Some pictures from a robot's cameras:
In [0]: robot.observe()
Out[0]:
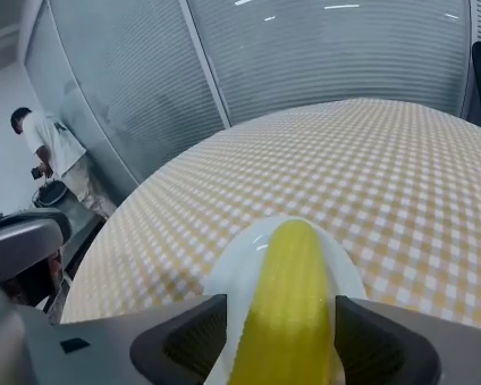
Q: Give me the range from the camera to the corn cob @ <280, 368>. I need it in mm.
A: 53 millimeters
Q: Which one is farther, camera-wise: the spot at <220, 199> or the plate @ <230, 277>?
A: the spot at <220, 199>
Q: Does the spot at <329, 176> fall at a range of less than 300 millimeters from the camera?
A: yes
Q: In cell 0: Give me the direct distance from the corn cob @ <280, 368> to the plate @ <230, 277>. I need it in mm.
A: 87 millimeters
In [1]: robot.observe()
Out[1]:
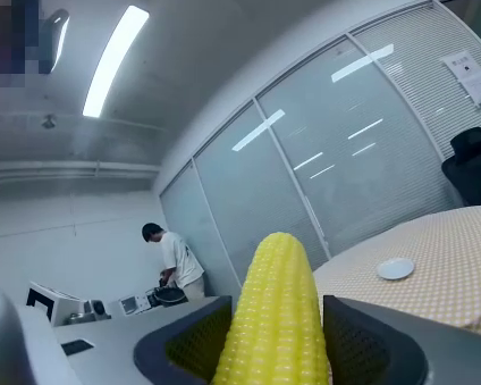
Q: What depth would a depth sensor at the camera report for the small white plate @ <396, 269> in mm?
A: 382 millimeters
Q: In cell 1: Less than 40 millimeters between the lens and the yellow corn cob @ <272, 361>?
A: no
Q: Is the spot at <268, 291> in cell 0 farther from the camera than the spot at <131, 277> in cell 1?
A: no
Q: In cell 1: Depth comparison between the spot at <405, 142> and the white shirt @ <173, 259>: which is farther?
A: the white shirt @ <173, 259>
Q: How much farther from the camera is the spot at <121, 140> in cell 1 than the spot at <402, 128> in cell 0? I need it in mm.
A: 2428 millimeters
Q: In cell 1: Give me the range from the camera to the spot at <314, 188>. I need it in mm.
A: 1284 millimeters
